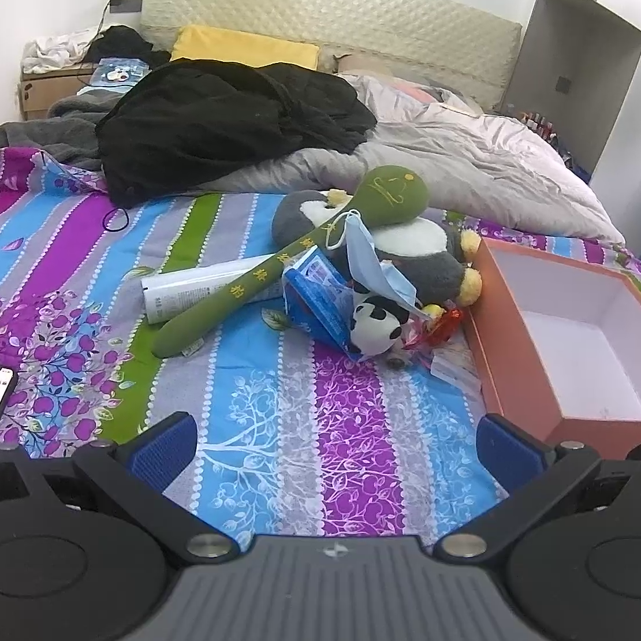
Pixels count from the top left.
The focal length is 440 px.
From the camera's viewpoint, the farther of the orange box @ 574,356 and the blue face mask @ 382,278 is the orange box.
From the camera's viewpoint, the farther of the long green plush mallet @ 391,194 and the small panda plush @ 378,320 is the long green plush mallet.
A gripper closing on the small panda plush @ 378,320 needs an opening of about 6.0 centimeters.
